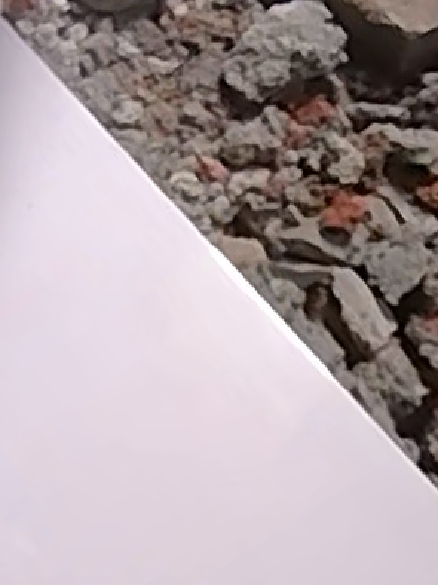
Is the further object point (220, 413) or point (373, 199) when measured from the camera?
point (373, 199)

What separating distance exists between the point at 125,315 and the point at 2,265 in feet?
0.20

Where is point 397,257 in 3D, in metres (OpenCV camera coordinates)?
(0.089, -0.018, 0.500)

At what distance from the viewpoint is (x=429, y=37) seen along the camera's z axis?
0.55m

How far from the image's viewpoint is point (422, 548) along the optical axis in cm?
41.6

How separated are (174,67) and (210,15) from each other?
0.132 feet

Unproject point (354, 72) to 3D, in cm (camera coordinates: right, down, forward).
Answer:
(7.7, -12.6, 55.8)

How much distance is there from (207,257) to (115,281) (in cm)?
4.3

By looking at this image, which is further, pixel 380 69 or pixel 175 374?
pixel 380 69

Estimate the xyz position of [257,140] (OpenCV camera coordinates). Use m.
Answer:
(0.020, -0.080, 0.516)

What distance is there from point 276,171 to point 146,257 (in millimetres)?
109

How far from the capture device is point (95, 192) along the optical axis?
0.45 metres

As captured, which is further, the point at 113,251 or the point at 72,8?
the point at 72,8

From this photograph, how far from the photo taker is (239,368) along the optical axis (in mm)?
439

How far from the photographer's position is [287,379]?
1.432ft

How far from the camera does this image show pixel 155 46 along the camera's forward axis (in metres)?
0.56

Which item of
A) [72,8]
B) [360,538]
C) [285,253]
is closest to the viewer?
[360,538]

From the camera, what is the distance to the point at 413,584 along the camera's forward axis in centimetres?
41.4

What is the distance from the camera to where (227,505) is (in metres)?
0.43

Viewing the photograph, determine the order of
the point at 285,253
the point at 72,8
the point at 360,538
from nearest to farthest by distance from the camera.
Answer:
1. the point at 360,538
2. the point at 285,253
3. the point at 72,8

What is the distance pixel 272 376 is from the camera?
0.44 meters

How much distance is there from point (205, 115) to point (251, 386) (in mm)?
180
